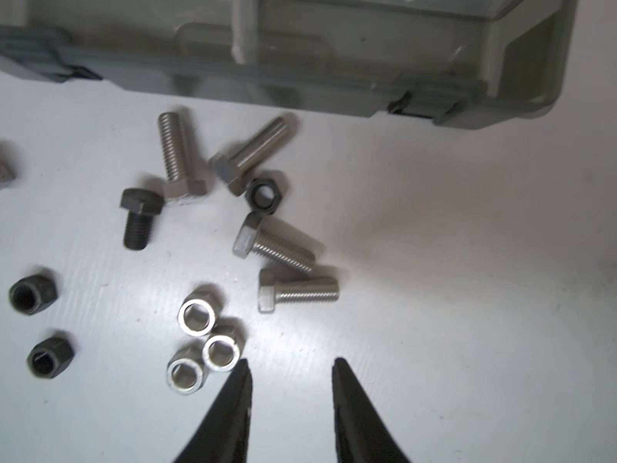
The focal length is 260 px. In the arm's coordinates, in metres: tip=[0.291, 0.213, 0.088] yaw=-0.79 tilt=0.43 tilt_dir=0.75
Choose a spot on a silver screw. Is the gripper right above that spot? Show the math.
Silver screw: pixel (318, 290)
Spot straight below the gripper: (286, 306)
Gap right in the image ≈ 0.020 m
Gap up in the image ≈ 0.014 m
Image right, in the arm's axes = (cos(yaw), sin(yaw)) = (cos(-0.79), sin(-0.79)) = (0.704, -0.710)
Image up, in the arm's axes = (-sin(yaw), cos(yaw)) = (0.710, 0.704)
Move = gap right · image right + gap up · image up = 0.020 · (0.704, -0.710) + 0.014 · (0.710, 0.704) = (0.024, -0.004) m
Goal = tip + move = (0.291, 0.213) + (0.024, -0.004) = (0.315, 0.209) m
Length of the move = √(0.024² + (-0.004)²) = 0.024 m
Lined up (within 0.02 m)? 0.024 ≥ 0.02, so no
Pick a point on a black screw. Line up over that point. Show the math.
Black screw: pixel (143, 203)
Spot straight below the gripper: (286, 306)
Gap right in the image ≈ -0.084 m
Gap up in the image ≈ 0.063 m
Image right, in the arm's axes = (cos(yaw), sin(yaw)) = (cos(-0.79), sin(-0.79)) = (0.704, -0.710)
Image up, in the arm's axes = (-sin(yaw), cos(yaw)) = (0.710, 0.704)
Move = gap right · image right + gap up · image up = -0.084 · (0.704, -0.710) + 0.063 · (0.710, 0.704) = (-0.014, 0.104) m
Goal = tip + move = (0.291, 0.213) + (-0.014, 0.104) = (0.277, 0.317) m
Length of the move = √((-0.014)² + 0.104²) = 0.105 m
Lined up to begin with (within 0.02 m)? 0.105 ≥ 0.02, so no
